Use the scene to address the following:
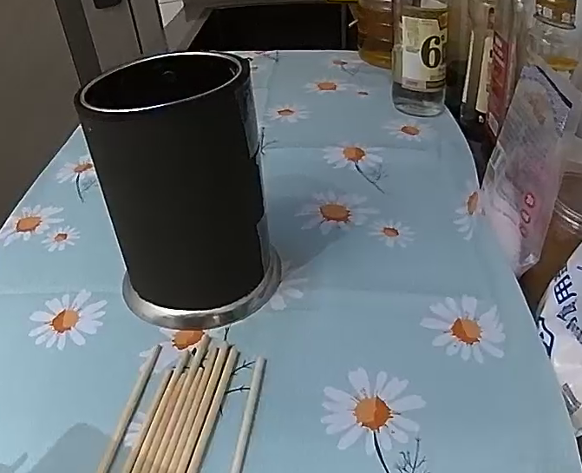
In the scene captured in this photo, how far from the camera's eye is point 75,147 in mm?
606

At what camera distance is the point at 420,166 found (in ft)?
1.729

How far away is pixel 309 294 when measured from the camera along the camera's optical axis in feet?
1.256

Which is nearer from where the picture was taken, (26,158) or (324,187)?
(324,187)

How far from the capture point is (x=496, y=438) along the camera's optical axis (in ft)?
0.932

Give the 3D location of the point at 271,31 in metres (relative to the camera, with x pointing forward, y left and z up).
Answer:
(1.200, 0.024, 0.487)

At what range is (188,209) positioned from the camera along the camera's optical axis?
31.1cm

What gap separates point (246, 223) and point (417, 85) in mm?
361

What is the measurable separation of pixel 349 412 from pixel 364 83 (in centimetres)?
51.8

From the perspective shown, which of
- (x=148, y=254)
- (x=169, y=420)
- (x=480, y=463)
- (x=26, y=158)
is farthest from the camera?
(x=26, y=158)

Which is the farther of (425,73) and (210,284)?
(425,73)

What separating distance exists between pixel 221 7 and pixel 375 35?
54.5cm

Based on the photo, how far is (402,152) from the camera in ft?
1.800

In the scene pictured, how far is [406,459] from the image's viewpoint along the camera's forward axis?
27.6 centimetres

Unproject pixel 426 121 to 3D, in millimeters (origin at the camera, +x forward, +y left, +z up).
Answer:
(612, -162, 141)

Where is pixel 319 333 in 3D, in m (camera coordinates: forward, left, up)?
(0.352, -0.019, -0.064)

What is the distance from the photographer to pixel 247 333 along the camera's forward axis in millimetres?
354

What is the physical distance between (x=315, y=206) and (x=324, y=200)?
1.4cm

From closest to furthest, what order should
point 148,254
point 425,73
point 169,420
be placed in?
1. point 169,420
2. point 148,254
3. point 425,73

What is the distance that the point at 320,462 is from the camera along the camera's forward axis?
275 millimetres

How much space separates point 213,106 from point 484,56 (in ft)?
1.214

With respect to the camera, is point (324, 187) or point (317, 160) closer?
point (324, 187)

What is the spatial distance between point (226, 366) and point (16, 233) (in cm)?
27.8
